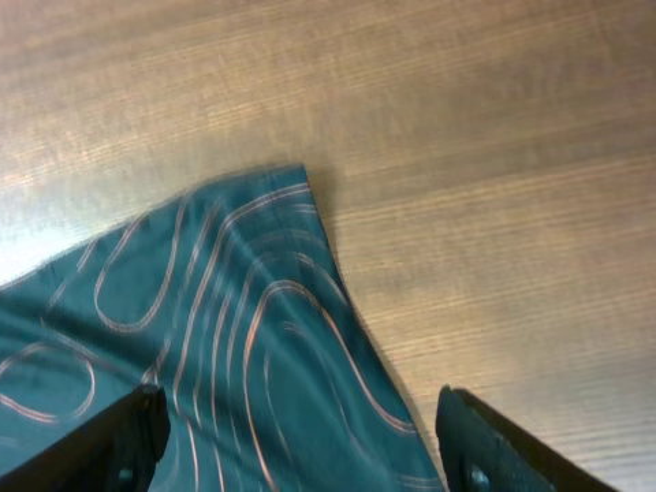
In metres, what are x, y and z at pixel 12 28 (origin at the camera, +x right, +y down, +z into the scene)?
(-0.195, -0.135, 0.261)

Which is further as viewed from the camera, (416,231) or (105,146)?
(105,146)

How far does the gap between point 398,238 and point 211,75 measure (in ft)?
0.439

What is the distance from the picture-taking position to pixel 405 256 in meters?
0.209

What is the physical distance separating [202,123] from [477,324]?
170 mm

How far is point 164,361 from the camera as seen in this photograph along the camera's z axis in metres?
0.217

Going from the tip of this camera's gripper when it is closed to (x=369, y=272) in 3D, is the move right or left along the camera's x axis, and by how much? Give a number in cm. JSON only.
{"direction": "right", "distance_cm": 2.5}

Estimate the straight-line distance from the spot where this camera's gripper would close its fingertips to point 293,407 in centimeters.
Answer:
11.9

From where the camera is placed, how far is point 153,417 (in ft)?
0.289

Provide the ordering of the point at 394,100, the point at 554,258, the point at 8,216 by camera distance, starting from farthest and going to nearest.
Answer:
the point at 8,216 > the point at 394,100 > the point at 554,258

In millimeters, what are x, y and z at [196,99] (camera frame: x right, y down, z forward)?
(-72, -80, 236)

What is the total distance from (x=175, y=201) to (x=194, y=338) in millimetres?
72

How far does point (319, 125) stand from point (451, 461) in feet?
0.565

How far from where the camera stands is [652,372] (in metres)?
0.189

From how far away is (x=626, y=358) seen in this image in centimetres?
19.1

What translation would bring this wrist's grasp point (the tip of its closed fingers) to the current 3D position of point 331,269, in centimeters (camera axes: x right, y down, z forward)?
(0.7, -2.3, 11.8)

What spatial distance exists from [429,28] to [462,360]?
0.531 ft

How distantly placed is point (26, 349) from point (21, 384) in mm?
19

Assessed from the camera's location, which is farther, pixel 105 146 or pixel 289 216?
pixel 105 146

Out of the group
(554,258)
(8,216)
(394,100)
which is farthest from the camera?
(8,216)

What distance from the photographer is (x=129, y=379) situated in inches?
8.59

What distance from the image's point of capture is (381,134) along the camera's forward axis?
0.219 metres

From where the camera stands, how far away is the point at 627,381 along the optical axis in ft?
0.623

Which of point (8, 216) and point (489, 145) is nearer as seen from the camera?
point (489, 145)

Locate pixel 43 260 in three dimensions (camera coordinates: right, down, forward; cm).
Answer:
(-15.7, 0.8, 23.5)

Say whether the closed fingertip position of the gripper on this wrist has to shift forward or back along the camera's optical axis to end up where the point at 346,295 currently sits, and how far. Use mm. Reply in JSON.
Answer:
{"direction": "forward", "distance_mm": 116}

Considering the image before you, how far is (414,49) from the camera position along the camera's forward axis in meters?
0.223
